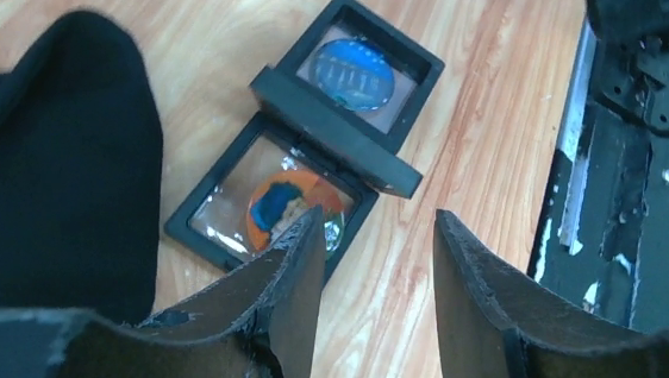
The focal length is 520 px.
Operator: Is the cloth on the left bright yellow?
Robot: No, the cloth on the left is black.
Operator: How far is it from the point near x=12, y=167 over to the surface at x=499, y=89?
Robot: about 9.6 in
Operator: How far off is the point near x=12, y=167 from whoever took this picture?
Robot: about 7.1 in
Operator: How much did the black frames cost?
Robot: The photo can't show what the frames cost, so I can't tell.
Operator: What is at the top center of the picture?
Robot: It is a black square frame holding a round, mostly blue item.
Operator: What is the true 3D distance from the surface at x=154, y=69 to the tray near x=182, y=216?
Robot: about 2.9 in
Operator: Check if the tray near x=182, y=216 is closer to camera than the surface at x=285, y=285.
Robot: no
